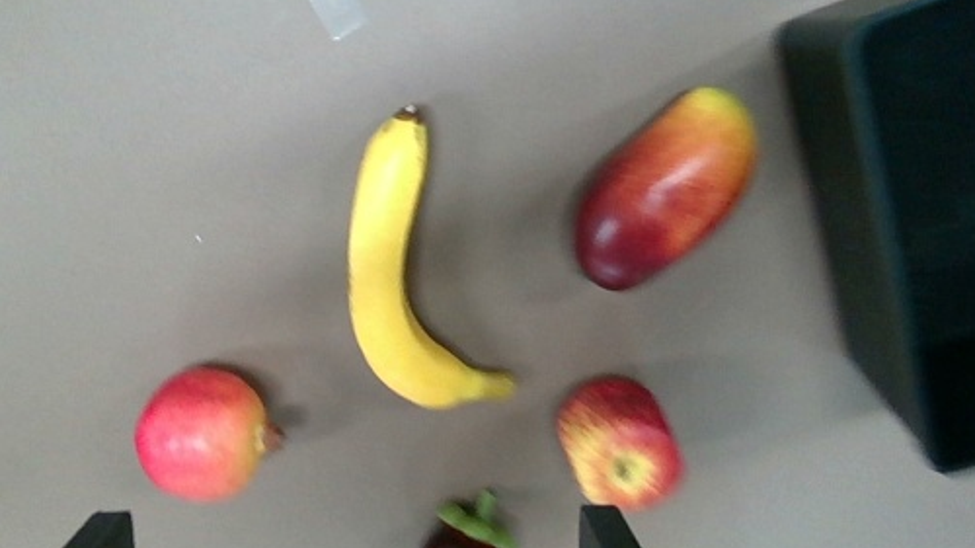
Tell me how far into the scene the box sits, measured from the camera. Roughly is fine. 44 centimetres.
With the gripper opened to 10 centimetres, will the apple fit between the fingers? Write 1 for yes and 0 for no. 1
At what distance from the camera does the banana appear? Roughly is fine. 44 centimetres.
